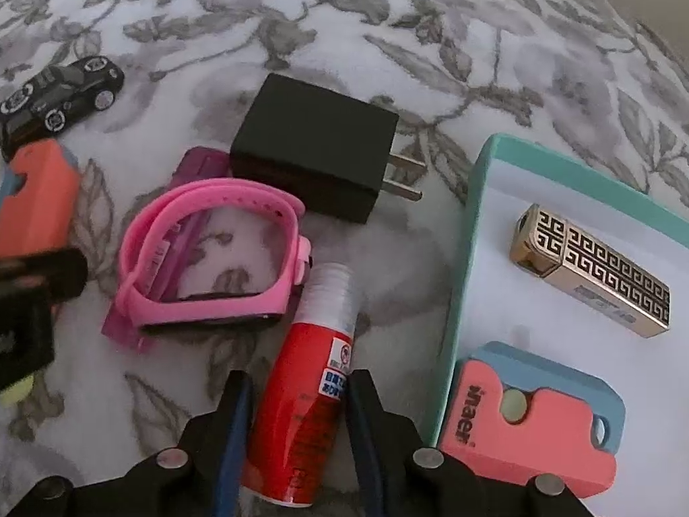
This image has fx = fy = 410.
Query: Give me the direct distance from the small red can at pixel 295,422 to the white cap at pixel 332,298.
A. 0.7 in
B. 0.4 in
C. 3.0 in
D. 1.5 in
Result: D. 1.5 in
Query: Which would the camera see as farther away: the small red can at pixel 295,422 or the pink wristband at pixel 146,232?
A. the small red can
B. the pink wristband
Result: B. the pink wristband
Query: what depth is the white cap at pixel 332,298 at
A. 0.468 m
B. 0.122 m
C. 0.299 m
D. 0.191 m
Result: B. 0.122 m
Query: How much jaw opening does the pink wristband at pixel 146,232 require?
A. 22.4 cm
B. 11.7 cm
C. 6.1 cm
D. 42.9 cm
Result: C. 6.1 cm
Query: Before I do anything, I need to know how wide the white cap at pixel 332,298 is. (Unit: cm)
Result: 1.8 cm
